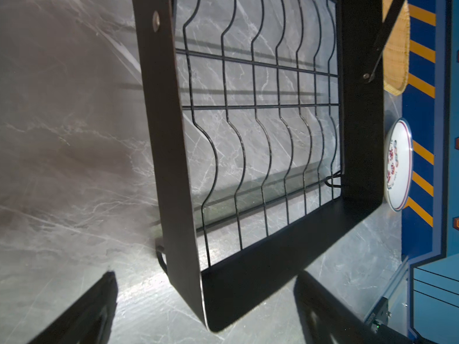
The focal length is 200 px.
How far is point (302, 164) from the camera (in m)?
0.267
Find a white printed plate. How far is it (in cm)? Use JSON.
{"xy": [398, 164], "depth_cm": 49.9}
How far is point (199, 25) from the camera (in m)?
0.172
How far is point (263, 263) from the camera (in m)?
0.165
